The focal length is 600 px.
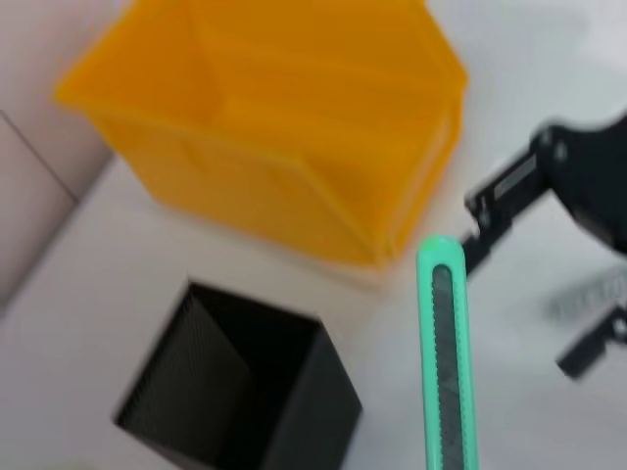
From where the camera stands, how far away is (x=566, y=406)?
314 mm

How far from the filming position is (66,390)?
0.387 metres

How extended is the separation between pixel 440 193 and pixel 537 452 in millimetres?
174

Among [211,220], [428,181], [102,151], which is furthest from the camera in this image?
[102,151]

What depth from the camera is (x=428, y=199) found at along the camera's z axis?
38.5 cm

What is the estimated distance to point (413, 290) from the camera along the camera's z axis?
1.215 feet

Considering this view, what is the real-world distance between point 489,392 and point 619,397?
0.064 meters

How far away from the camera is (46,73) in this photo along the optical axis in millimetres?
449

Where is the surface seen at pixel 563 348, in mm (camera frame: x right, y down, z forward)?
(141, 61, 330)

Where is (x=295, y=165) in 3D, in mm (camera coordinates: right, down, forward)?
(-6, -35, 293)

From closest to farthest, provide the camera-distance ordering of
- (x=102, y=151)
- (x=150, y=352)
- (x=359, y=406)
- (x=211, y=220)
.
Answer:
(x=150, y=352) < (x=359, y=406) < (x=211, y=220) < (x=102, y=151)

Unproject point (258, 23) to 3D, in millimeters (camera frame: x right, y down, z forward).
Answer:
(-34, -152, 425)

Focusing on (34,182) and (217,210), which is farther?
(34,182)

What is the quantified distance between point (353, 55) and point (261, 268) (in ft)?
0.518

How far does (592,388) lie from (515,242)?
0.097m

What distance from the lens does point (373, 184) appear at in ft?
1.375

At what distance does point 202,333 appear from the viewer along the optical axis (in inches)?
11.79

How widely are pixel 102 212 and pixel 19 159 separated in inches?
2.77

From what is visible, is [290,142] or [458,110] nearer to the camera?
[458,110]

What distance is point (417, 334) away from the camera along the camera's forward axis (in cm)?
35.4

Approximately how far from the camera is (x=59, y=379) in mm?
393

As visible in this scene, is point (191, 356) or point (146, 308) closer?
point (191, 356)

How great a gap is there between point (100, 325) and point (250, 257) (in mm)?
111
